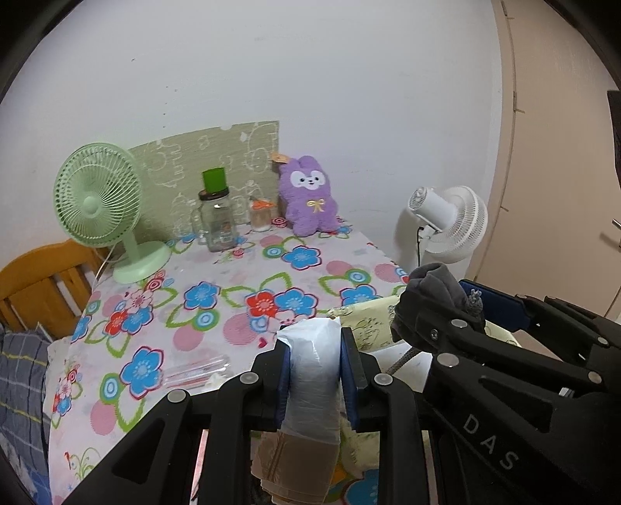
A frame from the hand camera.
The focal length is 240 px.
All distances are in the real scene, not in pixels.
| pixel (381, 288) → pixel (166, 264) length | 477 mm |
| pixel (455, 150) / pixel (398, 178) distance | 332 mm |
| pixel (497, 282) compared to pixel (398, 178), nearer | pixel (398, 178) |
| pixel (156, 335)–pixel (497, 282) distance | 1406 mm |
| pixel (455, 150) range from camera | 766 mm |
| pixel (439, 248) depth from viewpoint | 717 mm |
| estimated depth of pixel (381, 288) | 419 mm |
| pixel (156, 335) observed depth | 320 mm |
